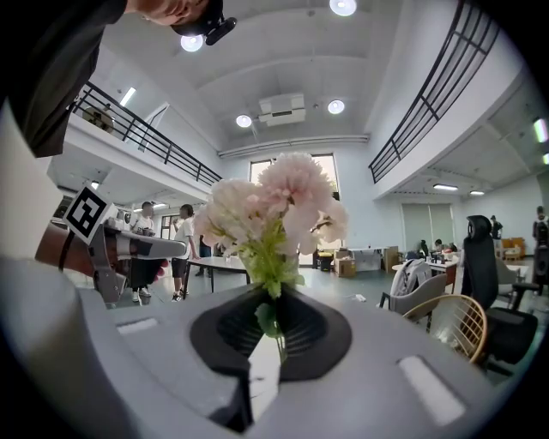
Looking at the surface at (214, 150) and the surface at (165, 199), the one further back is the surface at (214, 150).
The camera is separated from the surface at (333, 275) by 11 ft.
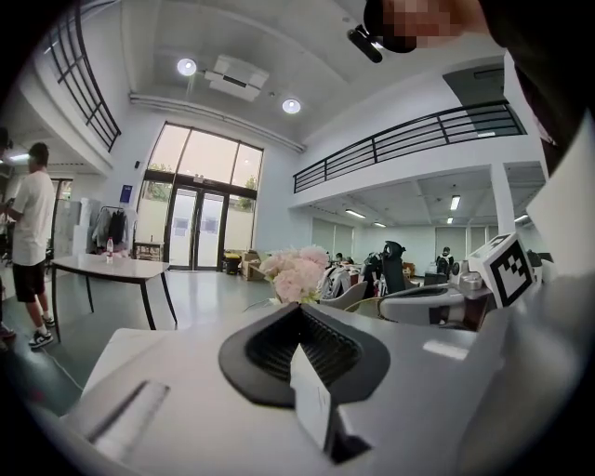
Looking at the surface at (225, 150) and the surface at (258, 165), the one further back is the surface at (258, 165).
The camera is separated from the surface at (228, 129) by 12 ft.
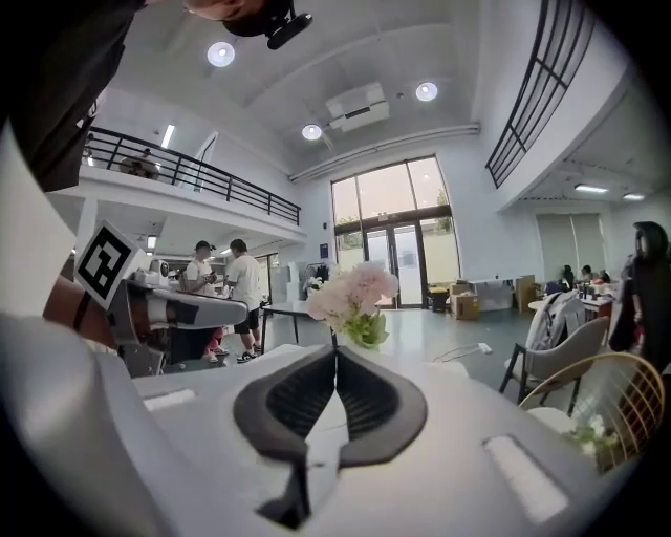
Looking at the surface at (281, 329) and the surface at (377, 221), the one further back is the surface at (377, 221).
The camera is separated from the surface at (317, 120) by 13 ft.
